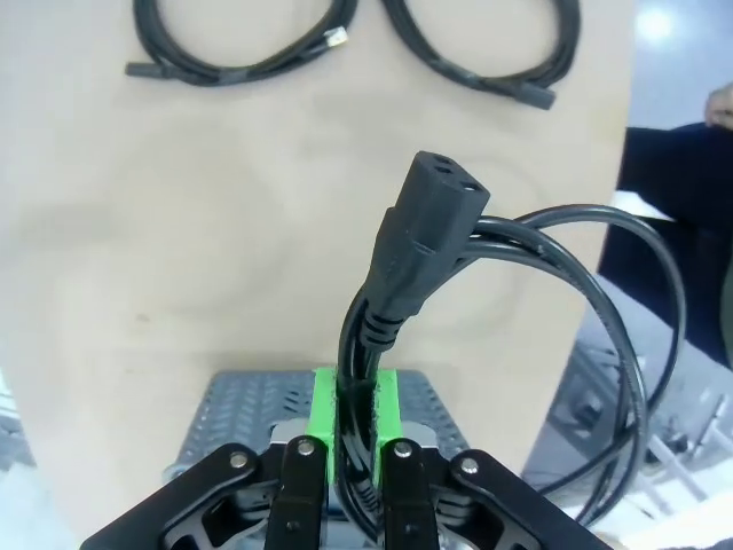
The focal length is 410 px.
the chunky plug at pixel (433, 206) range from camera:
0.095 m
depth reading for point (409, 474):
0.089 m
camera range to point (167, 92):
0.260 m
point (501, 383) minus point (381, 147) depth:
0.090 m
measured depth of point (389, 470):
0.091 m
how much farther point (237, 325) is than point (164, 71):
0.091 m
3D dist the chunky plug at pixel (433, 206) to point (237, 325):
0.273 m
